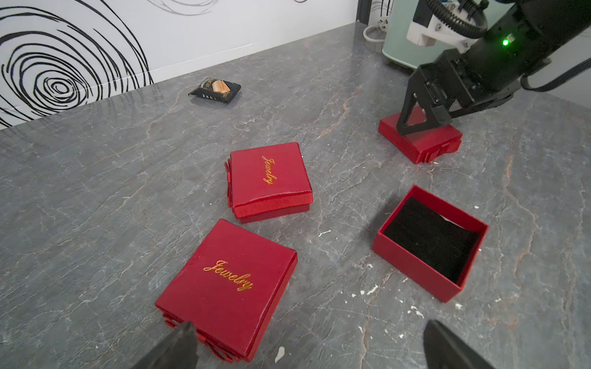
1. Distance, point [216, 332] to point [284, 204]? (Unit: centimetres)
about 12.9 centimetres
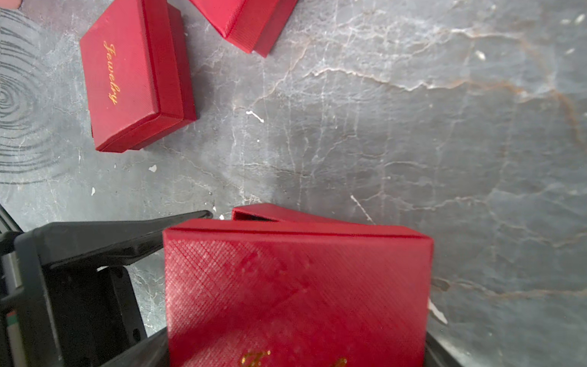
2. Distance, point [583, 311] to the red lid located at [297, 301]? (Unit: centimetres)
about 10.4 centimetres
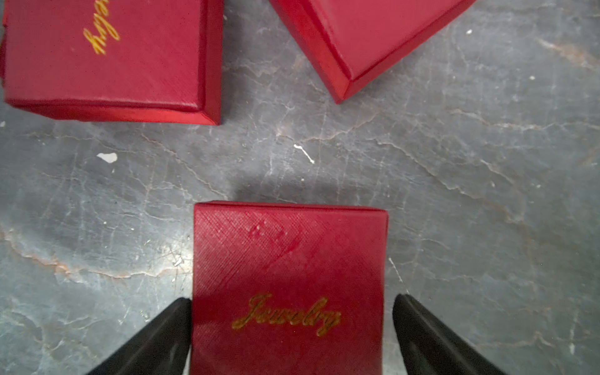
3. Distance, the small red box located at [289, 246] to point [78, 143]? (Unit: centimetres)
about 13.9 centimetres
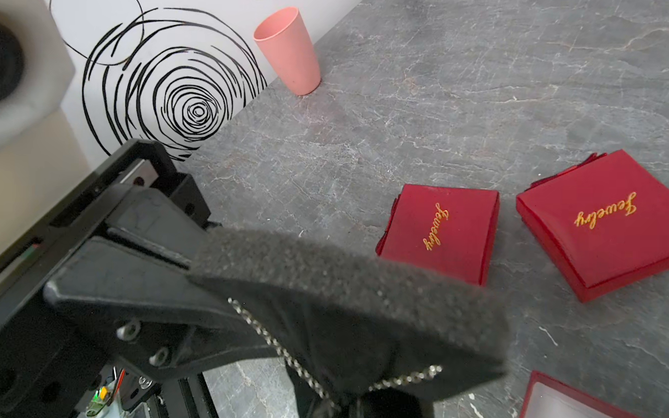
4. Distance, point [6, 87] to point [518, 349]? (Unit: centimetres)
about 29.7 centimetres
